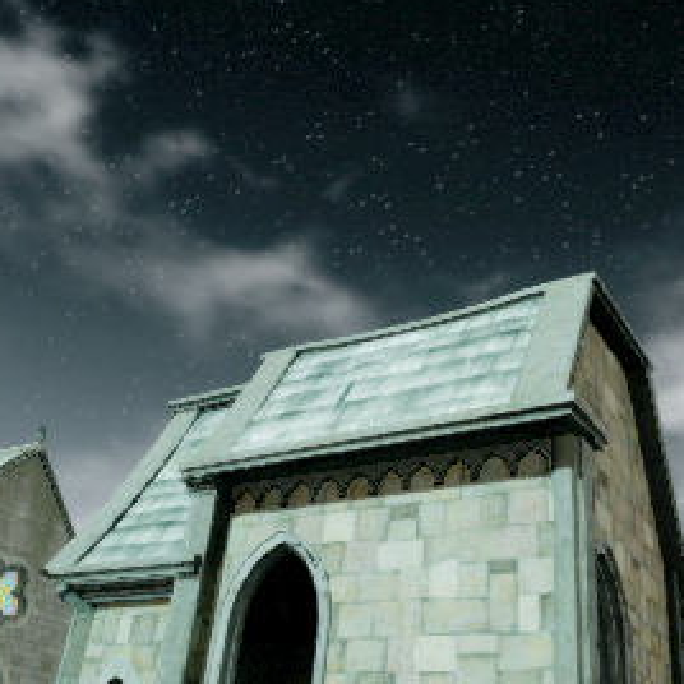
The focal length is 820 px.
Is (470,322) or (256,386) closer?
(470,322)

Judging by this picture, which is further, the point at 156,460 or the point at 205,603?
the point at 156,460

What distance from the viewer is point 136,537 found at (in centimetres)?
1478

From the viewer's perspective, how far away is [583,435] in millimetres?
10732

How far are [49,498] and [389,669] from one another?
39.7m

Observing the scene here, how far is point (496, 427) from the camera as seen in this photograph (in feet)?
35.5

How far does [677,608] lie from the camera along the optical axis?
1395 cm

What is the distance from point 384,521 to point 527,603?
2.59 m

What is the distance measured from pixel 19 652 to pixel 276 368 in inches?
1384

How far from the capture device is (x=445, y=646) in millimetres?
10380

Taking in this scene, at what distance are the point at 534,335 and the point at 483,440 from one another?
6.22 feet

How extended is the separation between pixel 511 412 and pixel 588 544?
6.40ft

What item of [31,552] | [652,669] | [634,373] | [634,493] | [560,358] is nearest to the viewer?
[560,358]

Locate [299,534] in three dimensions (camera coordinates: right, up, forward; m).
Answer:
(-0.61, -3.08, 12.65)

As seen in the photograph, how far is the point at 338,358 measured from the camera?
48.8ft

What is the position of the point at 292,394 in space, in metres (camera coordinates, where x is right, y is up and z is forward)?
(-0.82, -1.02, 14.44)

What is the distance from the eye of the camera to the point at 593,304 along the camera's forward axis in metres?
13.0

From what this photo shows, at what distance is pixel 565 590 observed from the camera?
9769 millimetres

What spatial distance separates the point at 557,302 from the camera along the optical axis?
12.5 metres

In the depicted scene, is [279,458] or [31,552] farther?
[31,552]

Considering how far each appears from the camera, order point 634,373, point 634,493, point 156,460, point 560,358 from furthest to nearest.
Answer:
point 156,460, point 634,373, point 634,493, point 560,358

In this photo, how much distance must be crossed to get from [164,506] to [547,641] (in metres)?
8.22

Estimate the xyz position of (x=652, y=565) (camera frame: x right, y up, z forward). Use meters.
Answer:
(5.45, -3.98, 13.77)
